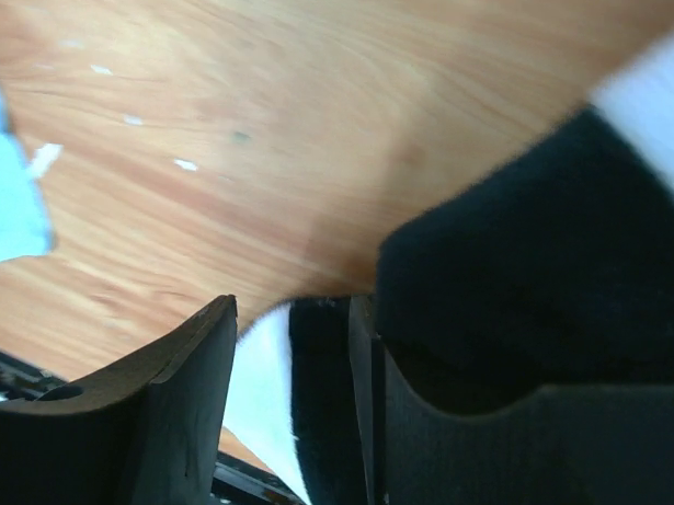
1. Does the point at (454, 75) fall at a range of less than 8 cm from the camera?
No.
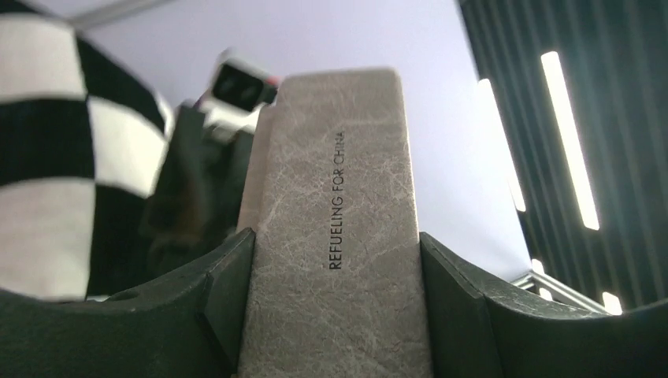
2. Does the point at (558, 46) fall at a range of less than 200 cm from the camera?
Yes.
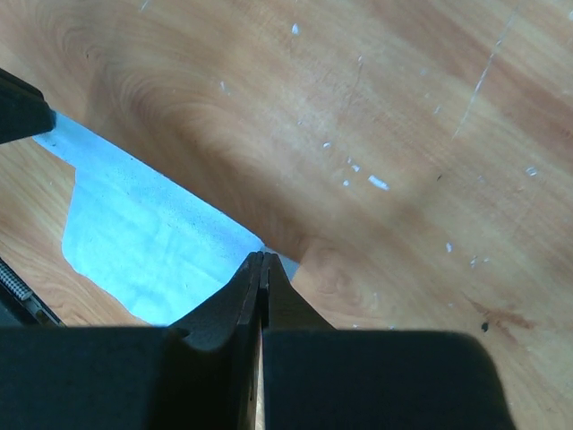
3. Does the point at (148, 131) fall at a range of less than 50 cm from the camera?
Yes.
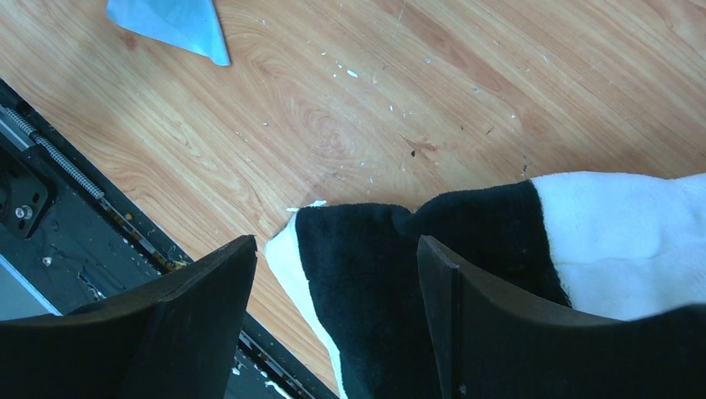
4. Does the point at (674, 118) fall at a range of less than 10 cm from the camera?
No.
